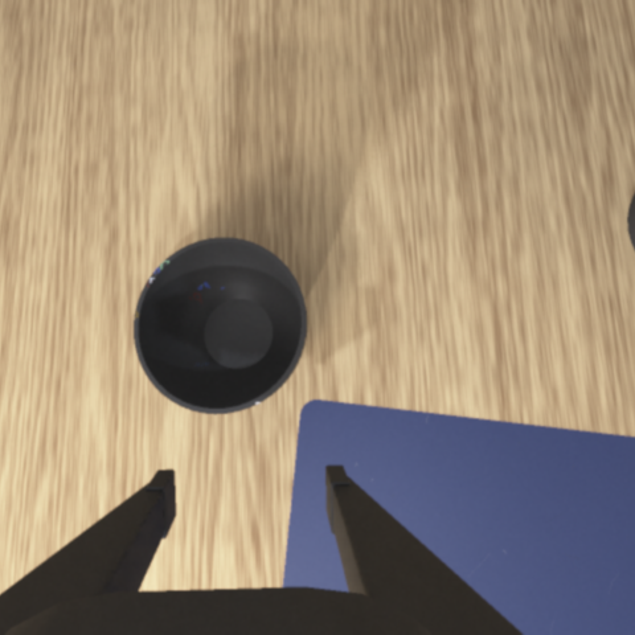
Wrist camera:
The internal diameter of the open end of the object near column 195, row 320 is 9.4 cm.
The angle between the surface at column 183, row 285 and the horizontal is 66°.
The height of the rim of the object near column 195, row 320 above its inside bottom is 4.8 cm.
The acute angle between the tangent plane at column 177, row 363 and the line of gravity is 31°.
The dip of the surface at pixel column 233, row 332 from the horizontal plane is 0°.
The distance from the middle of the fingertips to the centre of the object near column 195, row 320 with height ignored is 7.9 cm.
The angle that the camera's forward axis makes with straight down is 10°.
